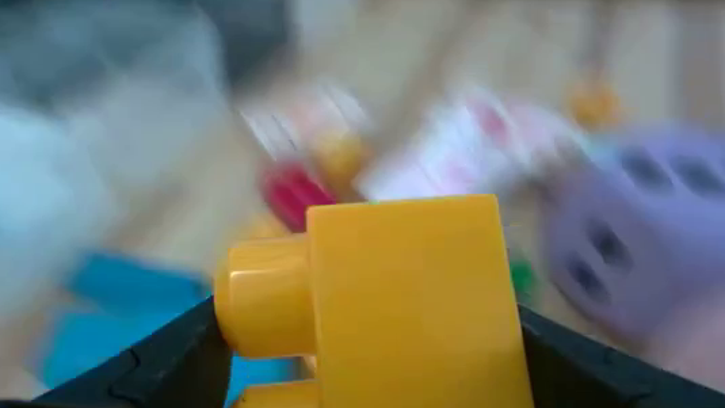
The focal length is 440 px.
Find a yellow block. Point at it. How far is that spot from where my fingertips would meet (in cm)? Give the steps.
Where the fingertips would meet: at (357, 312), depth ~ 11.0 cm
Yellow block: at (409, 342), depth ~ 7.6 cm
Forward = object depth - fingertip depth = 7.6 - 11.0 = -3.4 cm
Right of the fingertips ~ 0.6 cm
Down from the fingertips ~ -0.1 cm
Straight-line distance = sqrt(forward**2 + right**2 + down**2) = sqrt((-3.4)**2 + 0.6**2 + (-0.1)**2) = 3.5 cm
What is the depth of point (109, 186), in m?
0.311
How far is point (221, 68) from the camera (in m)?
0.379
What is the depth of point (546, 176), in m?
0.298
